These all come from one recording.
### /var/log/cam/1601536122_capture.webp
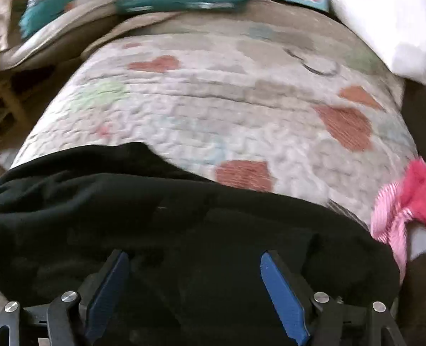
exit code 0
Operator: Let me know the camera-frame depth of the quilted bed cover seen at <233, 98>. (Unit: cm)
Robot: 29.9cm
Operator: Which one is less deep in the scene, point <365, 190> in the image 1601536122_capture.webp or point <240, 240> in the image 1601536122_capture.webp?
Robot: point <240, 240> in the image 1601536122_capture.webp
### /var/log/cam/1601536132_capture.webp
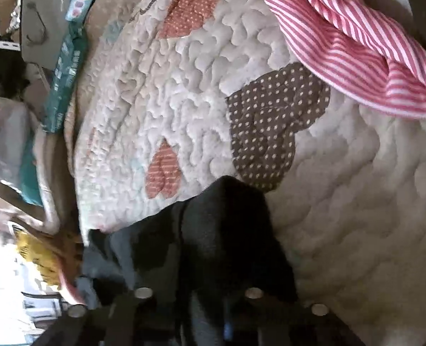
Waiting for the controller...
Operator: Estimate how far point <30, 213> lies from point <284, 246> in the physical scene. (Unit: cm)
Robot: 103.5cm
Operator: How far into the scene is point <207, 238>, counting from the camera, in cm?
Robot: 10.7cm
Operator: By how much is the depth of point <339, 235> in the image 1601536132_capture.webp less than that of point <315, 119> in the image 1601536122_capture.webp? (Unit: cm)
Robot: 18.6cm
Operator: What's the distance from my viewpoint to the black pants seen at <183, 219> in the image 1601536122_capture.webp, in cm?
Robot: 18.7cm
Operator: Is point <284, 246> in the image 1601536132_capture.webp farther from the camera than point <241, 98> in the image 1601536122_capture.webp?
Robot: no
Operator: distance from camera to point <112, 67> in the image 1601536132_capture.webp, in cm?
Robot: 34.1cm
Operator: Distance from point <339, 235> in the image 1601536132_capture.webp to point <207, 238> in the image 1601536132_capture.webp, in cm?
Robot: 6.8cm
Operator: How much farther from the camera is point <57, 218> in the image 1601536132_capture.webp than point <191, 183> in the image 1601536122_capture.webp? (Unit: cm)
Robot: 50.0cm
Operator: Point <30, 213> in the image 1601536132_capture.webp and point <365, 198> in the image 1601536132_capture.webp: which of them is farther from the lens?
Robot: point <30, 213> in the image 1601536132_capture.webp
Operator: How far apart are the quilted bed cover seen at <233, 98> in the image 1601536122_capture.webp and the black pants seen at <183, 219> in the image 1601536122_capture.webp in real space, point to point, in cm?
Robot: 19.2cm
